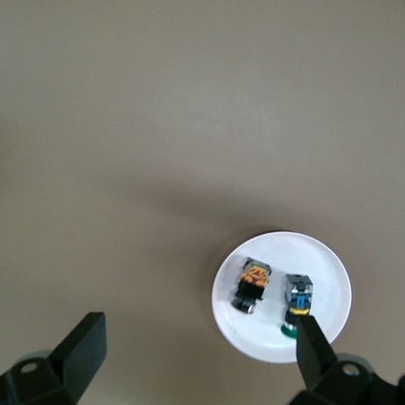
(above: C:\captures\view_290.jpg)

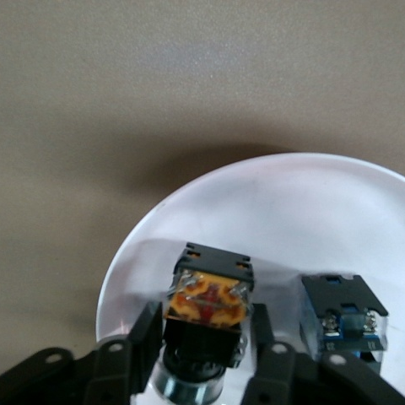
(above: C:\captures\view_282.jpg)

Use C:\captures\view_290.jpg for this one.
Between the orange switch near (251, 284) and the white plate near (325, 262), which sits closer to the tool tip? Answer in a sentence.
For the orange switch near (251, 284) versus the white plate near (325, 262), the item nearer the tool tip is the orange switch.
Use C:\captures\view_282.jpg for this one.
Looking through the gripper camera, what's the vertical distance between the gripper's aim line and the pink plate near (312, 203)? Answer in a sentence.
The tool-frame vertical offset from the gripper line to the pink plate near (312, 203) comes out to 6.1cm up.
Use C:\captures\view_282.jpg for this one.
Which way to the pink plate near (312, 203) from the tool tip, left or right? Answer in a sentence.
With respect to the fingers, the pink plate near (312, 203) is located on the right.
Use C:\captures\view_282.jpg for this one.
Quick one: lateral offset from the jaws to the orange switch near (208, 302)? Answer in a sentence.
For the fingers to line up with the orange switch near (208, 302), the hand should shift 0.2cm to the right.
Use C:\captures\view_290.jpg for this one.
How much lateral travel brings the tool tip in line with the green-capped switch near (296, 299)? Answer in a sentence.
I need to move sideways to line up with the green-capped switch near (296, 299), and the move is 10.4cm to the right.
